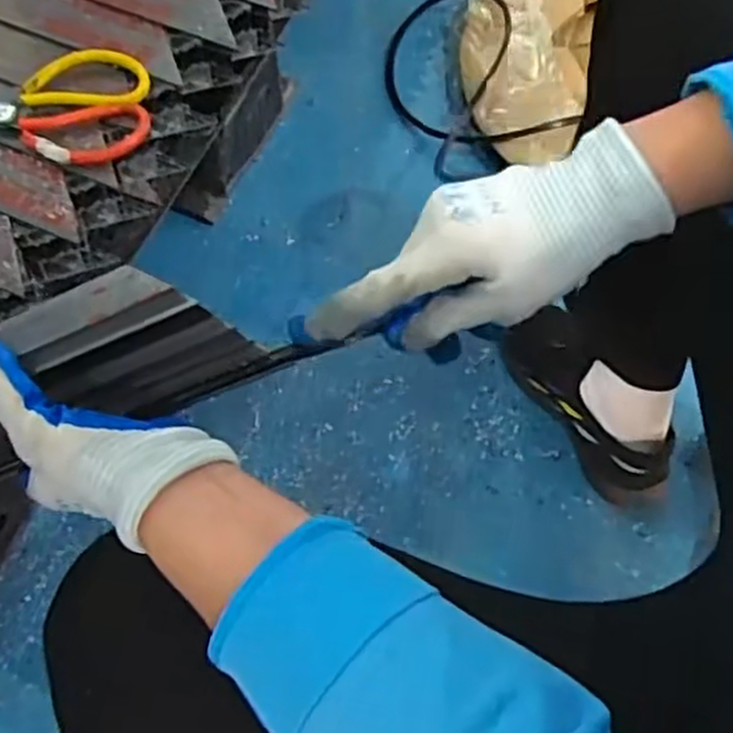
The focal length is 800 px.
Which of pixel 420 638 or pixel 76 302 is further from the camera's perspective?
pixel 76 302

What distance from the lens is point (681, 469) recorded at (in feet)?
2.680

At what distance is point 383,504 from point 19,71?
0.512 metres

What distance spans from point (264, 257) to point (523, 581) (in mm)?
445

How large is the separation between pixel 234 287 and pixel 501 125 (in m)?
0.367

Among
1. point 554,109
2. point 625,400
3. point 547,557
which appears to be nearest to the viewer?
point 625,400

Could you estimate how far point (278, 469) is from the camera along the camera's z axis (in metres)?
0.806

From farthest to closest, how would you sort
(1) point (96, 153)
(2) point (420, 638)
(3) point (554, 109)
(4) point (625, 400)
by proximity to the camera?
1. (3) point (554, 109)
2. (4) point (625, 400)
3. (1) point (96, 153)
4. (2) point (420, 638)

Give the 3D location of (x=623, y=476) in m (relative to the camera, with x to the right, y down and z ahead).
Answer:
(0.236, 0.101, 0.749)

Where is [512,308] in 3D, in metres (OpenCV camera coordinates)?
(0.068, -0.027, 0.377)

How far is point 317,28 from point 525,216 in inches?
30.20

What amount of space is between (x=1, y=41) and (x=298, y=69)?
417mm

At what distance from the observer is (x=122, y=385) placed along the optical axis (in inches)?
16.23

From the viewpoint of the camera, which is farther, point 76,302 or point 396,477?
point 396,477

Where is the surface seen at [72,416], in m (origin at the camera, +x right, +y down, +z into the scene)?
(-0.139, 0.024, 0.371)

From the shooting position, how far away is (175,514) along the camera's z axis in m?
0.358

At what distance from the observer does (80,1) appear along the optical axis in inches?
27.03

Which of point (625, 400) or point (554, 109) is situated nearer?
point (625, 400)

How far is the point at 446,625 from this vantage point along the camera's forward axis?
319mm

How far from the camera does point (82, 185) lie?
2.078 ft

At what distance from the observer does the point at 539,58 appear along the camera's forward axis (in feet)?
3.161

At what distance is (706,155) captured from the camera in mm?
357

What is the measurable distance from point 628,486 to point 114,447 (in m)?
0.528
